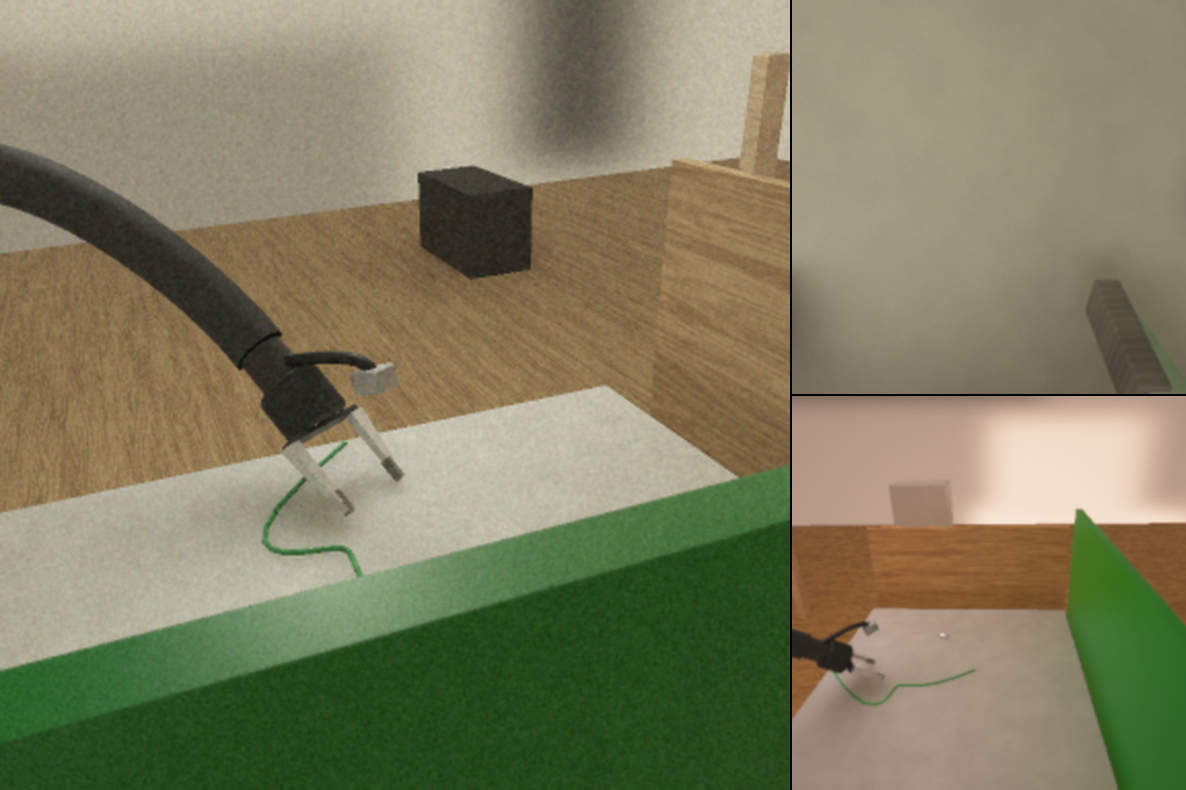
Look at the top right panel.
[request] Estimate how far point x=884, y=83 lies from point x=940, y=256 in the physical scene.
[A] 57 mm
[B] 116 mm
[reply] [A] 57 mm
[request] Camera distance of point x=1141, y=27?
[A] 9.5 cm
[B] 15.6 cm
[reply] [B] 15.6 cm
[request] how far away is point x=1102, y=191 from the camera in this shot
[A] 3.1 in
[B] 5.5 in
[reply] [B] 5.5 in
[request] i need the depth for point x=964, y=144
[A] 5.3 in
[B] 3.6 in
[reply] [A] 5.3 in
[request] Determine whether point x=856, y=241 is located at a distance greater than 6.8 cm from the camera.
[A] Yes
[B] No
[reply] [A] Yes
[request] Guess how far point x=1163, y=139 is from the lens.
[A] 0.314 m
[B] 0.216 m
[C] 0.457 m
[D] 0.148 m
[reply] [D] 0.148 m
